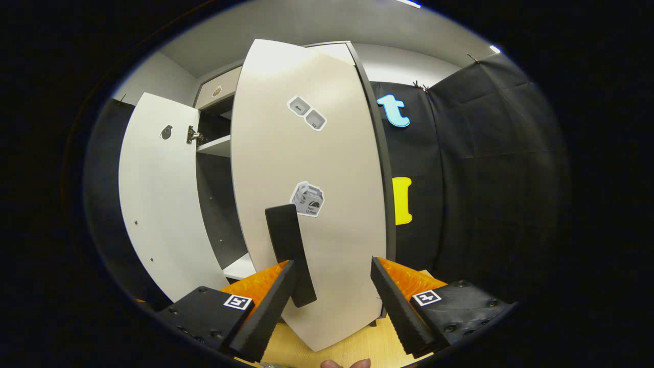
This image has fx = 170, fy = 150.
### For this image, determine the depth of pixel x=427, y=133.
Pixel x=427, y=133 appears at a camera distance of 90.1cm.

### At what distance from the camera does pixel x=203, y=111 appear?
Seen from the camera, pixel x=203, y=111 lies at a depth of 34.7cm.

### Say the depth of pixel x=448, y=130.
From where the picture was taken, pixel x=448, y=130 is about 78.9cm away.

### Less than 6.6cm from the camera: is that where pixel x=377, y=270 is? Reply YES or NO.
NO

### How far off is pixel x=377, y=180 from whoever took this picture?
Pixel x=377, y=180 is at a depth of 29.9cm.

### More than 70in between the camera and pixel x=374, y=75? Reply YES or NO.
NO

